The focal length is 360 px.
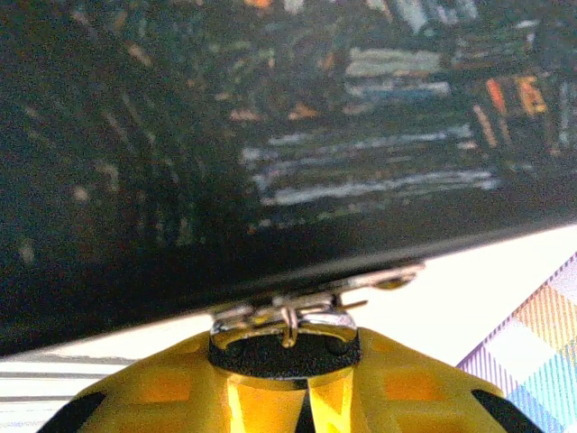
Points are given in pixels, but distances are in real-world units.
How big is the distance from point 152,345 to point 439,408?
0.996ft

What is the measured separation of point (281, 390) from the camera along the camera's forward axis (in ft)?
0.240

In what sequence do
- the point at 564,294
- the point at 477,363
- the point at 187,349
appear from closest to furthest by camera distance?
the point at 187,349 < the point at 564,294 < the point at 477,363

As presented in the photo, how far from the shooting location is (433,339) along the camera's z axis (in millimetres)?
571

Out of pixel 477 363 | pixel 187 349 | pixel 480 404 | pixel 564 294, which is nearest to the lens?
pixel 480 404

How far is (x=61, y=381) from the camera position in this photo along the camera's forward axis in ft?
0.964

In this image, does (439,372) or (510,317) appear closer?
(439,372)

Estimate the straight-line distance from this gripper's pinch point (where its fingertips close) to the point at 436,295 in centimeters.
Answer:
45.0

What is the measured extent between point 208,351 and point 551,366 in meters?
0.795

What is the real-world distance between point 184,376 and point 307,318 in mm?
28

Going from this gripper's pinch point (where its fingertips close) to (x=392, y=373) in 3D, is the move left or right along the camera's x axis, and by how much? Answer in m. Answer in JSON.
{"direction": "right", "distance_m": 0.021}

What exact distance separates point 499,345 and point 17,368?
31.16 inches

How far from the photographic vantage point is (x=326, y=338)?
76mm

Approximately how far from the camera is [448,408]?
6.0 centimetres

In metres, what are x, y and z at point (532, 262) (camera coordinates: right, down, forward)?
(0.397, 0.072, 0.558)

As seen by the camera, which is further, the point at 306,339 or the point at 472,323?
the point at 472,323

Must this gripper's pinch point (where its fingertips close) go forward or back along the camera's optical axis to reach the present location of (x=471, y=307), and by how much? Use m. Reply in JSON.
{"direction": "forward", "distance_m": 0.467}

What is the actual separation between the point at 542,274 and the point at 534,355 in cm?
17.4

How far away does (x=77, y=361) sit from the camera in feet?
0.943

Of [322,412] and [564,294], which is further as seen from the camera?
[564,294]

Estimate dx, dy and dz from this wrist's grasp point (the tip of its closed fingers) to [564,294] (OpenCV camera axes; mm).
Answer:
(529, 109, 567)

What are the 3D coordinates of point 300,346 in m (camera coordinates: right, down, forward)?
(0.004, 0.027, 0.075)

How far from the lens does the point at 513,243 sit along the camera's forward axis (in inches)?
19.28

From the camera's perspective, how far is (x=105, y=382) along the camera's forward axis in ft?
0.219

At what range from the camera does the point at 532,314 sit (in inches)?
27.01

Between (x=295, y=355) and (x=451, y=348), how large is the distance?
2.181 feet

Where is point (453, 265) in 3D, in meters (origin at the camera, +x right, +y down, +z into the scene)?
(0.220, 0.062, 0.455)
